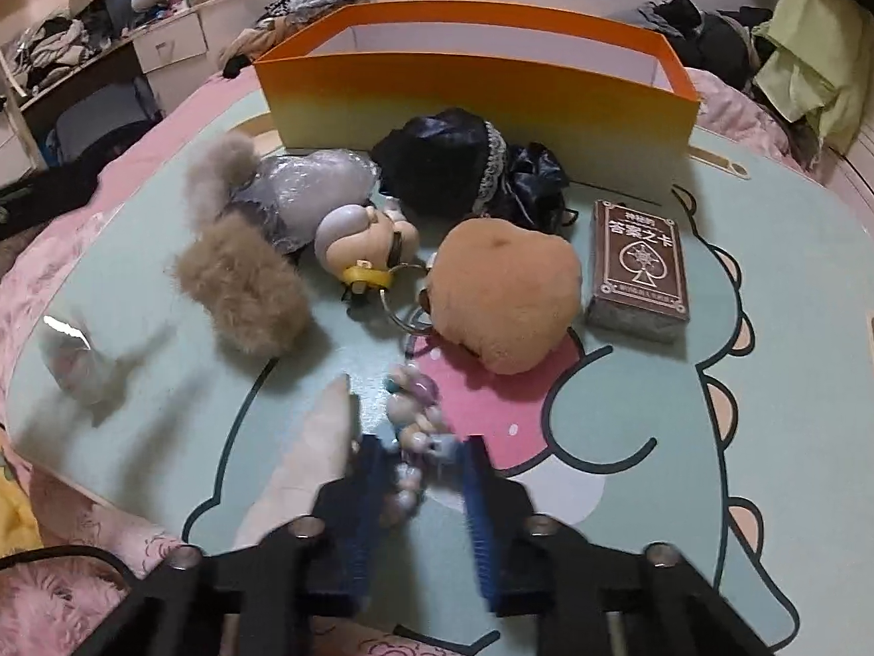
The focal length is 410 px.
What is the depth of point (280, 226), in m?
0.148
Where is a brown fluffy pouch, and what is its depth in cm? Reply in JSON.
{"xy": [239, 290], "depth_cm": 12.7}
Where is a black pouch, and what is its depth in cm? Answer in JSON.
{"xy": [454, 160], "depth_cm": 14.8}
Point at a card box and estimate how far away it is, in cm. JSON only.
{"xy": [640, 263], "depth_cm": 13.6}
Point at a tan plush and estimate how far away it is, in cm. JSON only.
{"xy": [507, 293], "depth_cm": 12.2}
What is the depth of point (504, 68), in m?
0.146
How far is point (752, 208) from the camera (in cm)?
17.8
